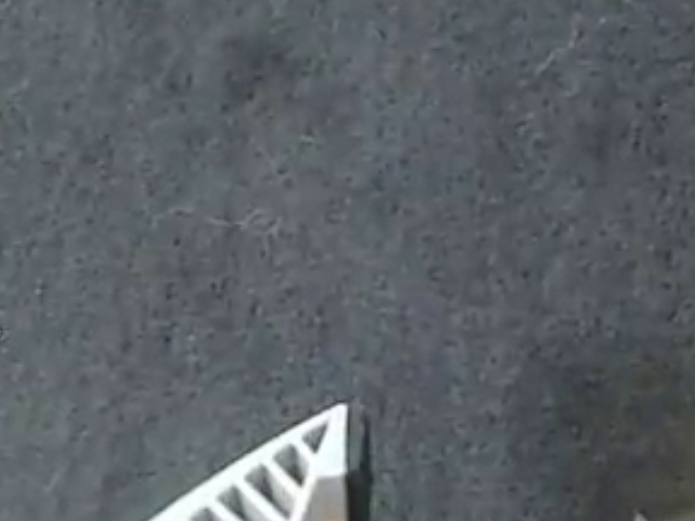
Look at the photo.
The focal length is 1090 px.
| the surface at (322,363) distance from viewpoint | 0.159 m |
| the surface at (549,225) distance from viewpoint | 0.149 m |
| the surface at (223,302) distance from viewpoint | 0.167 m |
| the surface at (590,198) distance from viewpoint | 0.147 m |
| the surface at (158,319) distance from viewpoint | 0.171 m |
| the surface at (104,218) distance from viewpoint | 0.178 m |
